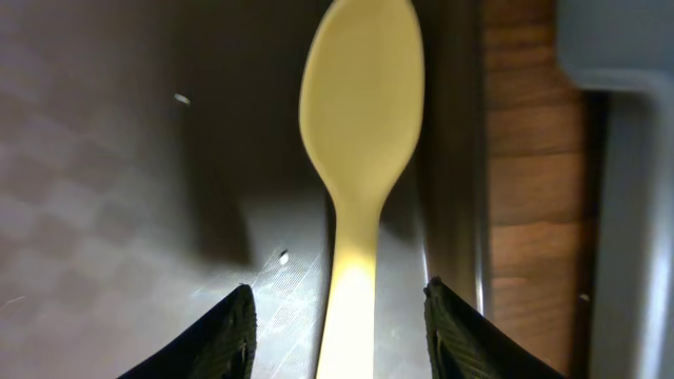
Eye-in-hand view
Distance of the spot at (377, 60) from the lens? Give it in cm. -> 8.8 cm
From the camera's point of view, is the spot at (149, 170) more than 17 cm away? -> no
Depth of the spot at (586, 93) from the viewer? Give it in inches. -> 4.1 in
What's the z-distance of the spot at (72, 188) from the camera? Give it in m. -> 0.096 m
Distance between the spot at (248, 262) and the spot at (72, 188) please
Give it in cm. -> 5.4 cm
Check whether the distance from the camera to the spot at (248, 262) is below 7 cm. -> no
